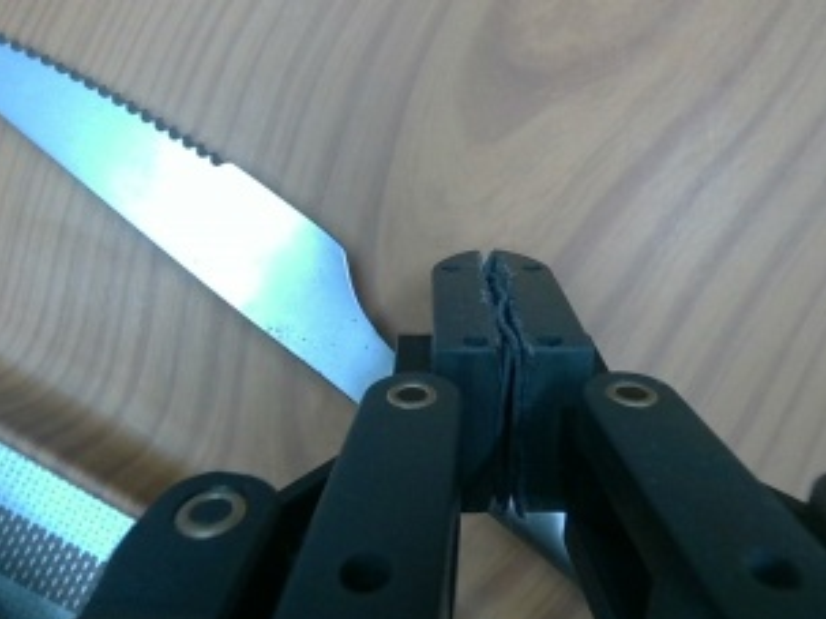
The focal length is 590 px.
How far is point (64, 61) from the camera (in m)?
0.111
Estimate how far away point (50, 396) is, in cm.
10.8
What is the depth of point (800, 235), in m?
0.112
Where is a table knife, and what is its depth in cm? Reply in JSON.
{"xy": [235, 230], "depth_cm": 11.0}
